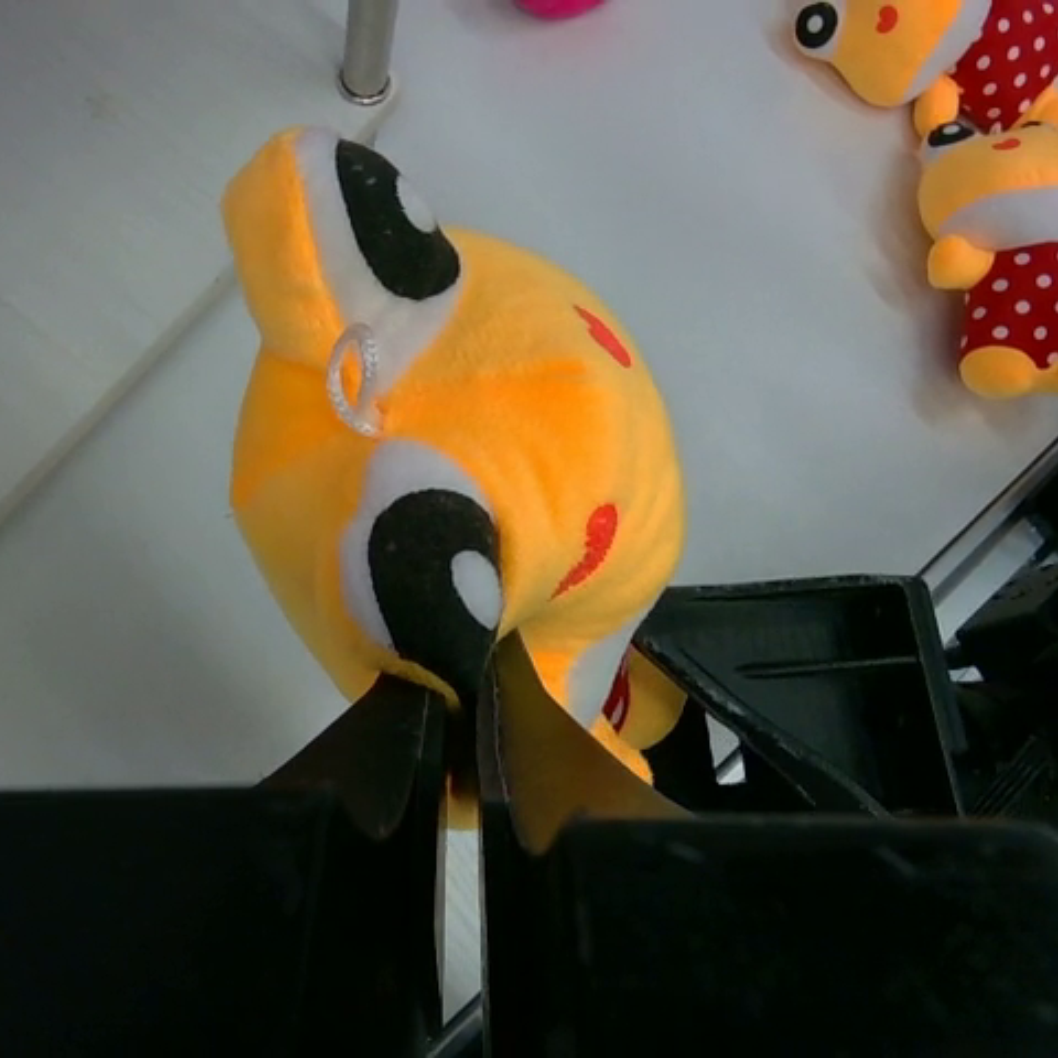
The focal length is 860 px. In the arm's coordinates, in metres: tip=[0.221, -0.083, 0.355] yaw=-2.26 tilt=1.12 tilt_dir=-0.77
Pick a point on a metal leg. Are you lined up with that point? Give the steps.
Metal leg: pixel (364, 78)
Where the gripper would land if lowered vertically: (461, 641)
Gap right in the image ≈ -0.014 m
Gap up in the image ≈ 0.332 m
Image right, in the arm's axes = (cos(yaw), sin(yaw)) = (cos(-2.26), sin(-2.26)) = (-0.636, -0.772)
Image up, in the arm's axes = (-sin(yaw), cos(yaw)) = (0.772, -0.636)
Move = gap right · image right + gap up · image up = -0.014 · (-0.636, -0.772) + 0.332 · (0.772, -0.636) = (0.265, -0.200) m
Goal = tip + move = (0.221, -0.083) + (0.265, -0.200) = (0.486, -0.283) m
Length of the move = √(0.265² + (-0.200)²) = 0.332 m
Lined up (within 0.02 m)? 0.332 ≥ 0.02, so no
